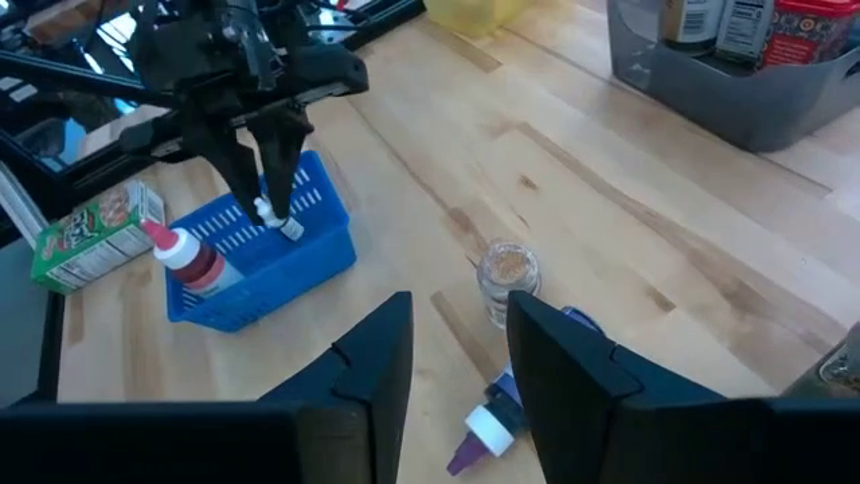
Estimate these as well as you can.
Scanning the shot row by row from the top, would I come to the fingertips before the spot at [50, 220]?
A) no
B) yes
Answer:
A) no
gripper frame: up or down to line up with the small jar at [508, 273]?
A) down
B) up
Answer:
A) down
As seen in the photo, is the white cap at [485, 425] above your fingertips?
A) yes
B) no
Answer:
B) no
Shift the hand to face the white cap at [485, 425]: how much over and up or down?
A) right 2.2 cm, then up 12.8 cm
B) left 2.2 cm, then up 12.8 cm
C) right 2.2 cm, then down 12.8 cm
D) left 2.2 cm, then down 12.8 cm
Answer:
C) right 2.2 cm, then down 12.8 cm
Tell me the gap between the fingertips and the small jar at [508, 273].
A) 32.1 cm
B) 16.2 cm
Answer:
B) 16.2 cm
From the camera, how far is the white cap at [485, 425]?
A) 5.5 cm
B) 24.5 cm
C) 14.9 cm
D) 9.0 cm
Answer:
B) 24.5 cm
